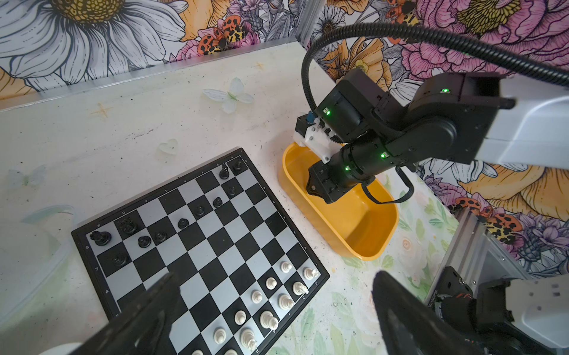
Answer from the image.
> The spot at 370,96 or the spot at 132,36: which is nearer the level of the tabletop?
It's the spot at 132,36.
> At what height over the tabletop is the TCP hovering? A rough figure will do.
The tips are 27 cm up.
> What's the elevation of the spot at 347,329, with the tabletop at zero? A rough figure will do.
It's 0 cm up.
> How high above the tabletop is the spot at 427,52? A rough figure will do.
It's 18 cm up.
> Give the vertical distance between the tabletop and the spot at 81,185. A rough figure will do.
It's 0 cm up.
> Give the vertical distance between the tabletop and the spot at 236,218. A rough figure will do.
Its height is 2 cm.
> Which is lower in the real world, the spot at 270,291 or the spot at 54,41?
It's the spot at 270,291.
